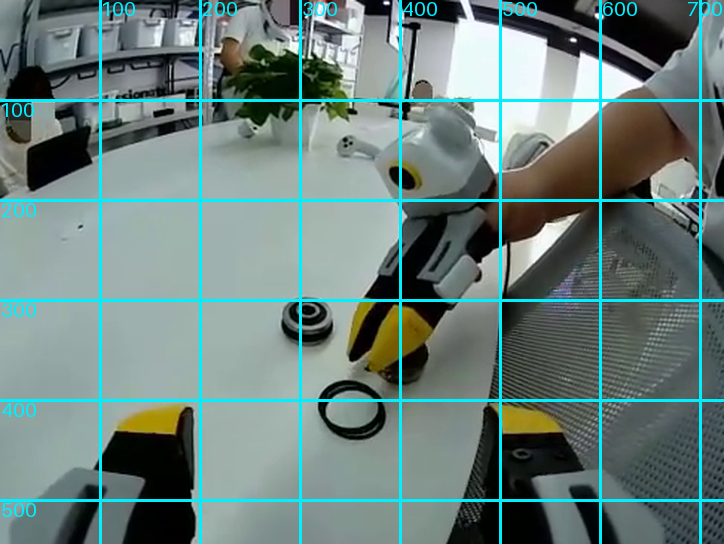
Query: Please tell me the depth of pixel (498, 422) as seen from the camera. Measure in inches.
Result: About 3.7 inches
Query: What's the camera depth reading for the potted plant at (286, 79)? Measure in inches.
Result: About 27.5 inches
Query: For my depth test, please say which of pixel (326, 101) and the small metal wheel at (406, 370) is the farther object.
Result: Pixel (326, 101)
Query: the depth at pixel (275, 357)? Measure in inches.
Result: About 9.3 inches
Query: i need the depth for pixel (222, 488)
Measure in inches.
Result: About 5.6 inches
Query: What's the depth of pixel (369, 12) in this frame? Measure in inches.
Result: About 163.9 inches
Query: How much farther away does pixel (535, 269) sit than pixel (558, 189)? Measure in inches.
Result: About 3.6 inches
